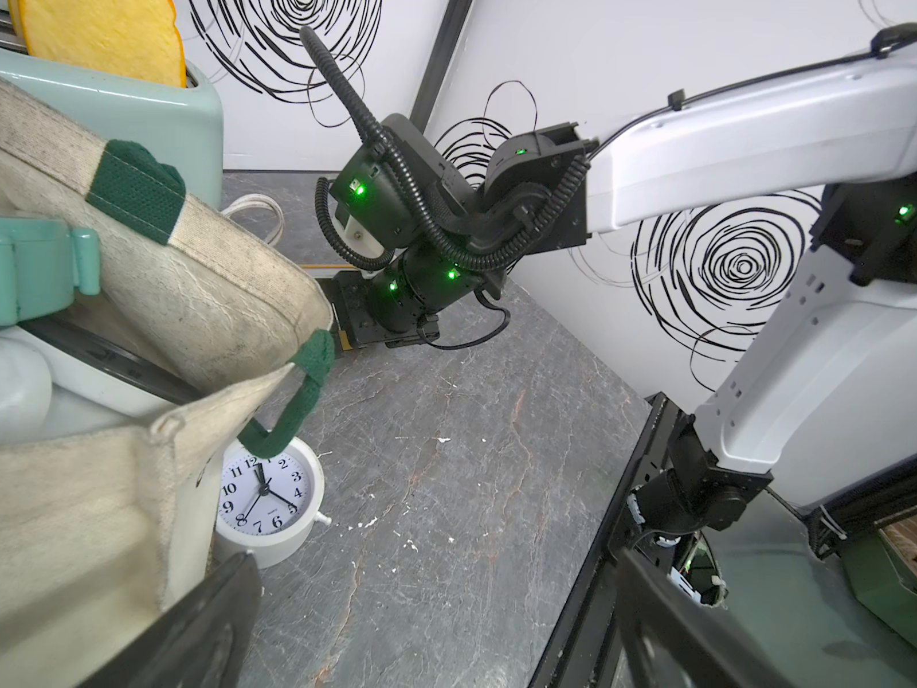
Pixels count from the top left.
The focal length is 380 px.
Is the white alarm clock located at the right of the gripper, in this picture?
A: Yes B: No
B
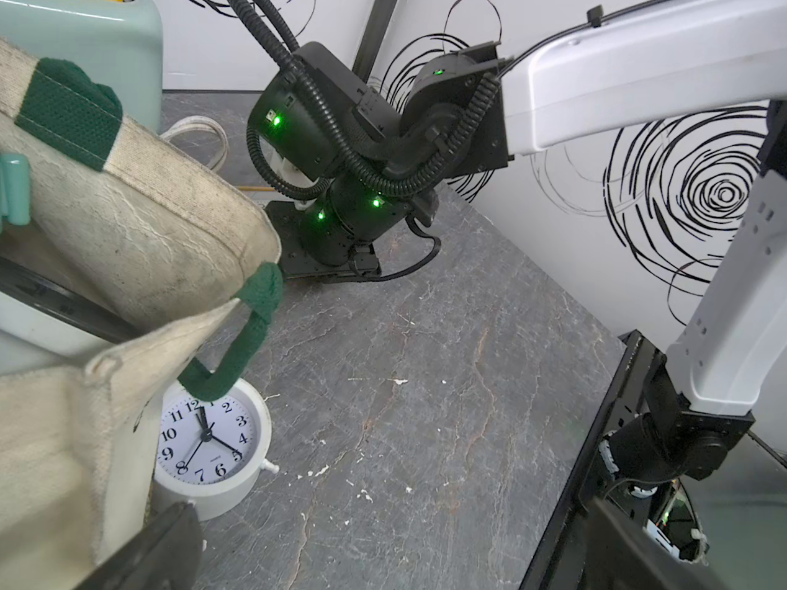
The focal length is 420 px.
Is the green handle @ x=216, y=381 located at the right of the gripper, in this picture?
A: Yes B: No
B
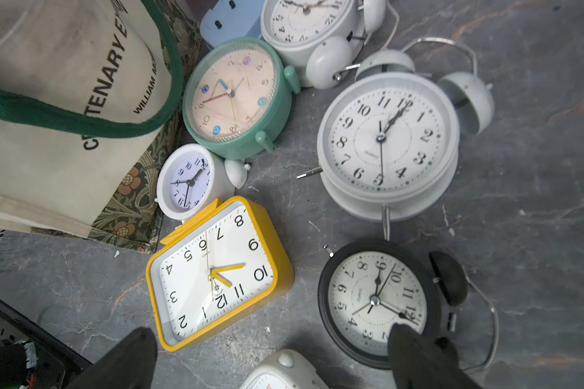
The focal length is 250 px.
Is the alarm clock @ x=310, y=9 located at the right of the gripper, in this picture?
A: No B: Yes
B
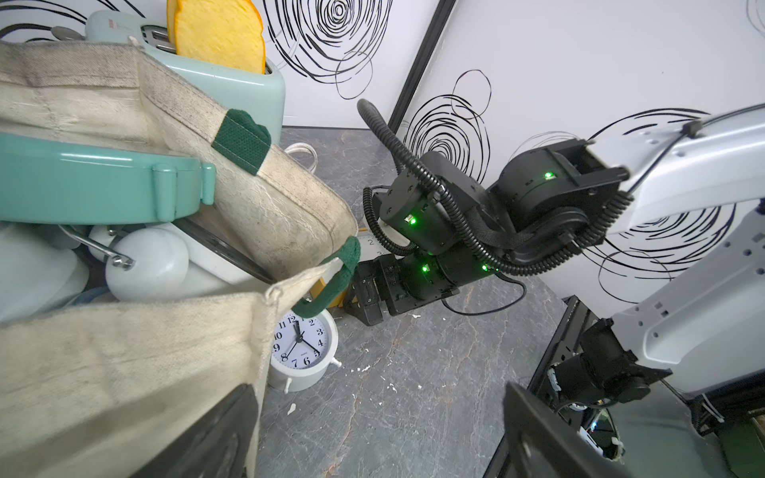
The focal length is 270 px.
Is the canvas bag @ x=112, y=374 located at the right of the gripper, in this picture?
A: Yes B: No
B
